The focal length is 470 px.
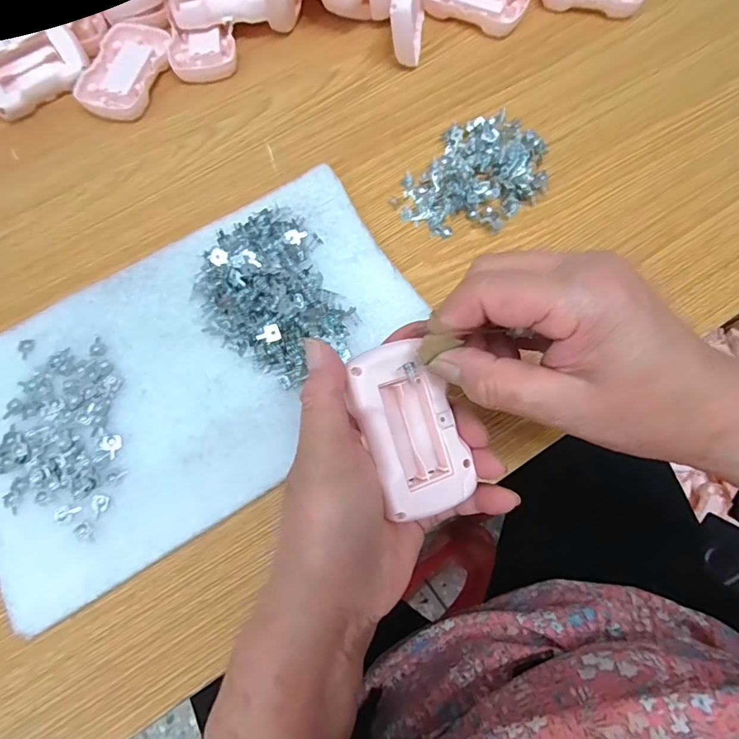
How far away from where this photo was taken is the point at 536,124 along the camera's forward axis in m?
0.38

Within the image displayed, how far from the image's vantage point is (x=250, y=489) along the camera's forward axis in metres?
0.29

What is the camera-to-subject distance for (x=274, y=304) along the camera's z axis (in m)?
0.30

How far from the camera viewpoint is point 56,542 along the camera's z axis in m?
0.28

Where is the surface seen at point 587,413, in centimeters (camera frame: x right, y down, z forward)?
(8.7, 1.8, 18.8)

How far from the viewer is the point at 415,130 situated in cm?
38.4

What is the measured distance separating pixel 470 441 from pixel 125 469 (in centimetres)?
21.2

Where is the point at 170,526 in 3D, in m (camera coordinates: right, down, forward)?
(-0.119, 0.093, 0.281)

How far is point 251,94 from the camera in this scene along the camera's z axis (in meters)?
0.39

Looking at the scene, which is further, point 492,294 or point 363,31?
point 363,31

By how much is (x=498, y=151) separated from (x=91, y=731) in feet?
1.50

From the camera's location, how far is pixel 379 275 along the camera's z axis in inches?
12.97

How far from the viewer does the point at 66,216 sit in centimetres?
36.2

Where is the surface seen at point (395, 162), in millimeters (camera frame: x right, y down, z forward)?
(21, -164, 374)

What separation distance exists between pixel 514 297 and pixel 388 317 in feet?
0.47

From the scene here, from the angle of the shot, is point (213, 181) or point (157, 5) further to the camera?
point (157, 5)

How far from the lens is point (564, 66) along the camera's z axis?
402 millimetres

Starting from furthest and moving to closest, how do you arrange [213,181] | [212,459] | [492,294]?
[213,181]
[212,459]
[492,294]

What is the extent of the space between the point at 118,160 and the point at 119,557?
0.30m

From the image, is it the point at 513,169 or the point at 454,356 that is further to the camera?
the point at 513,169

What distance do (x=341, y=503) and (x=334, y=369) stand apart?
2.42 inches

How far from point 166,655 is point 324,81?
43.2 cm

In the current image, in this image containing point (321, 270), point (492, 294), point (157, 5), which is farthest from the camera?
point (157, 5)
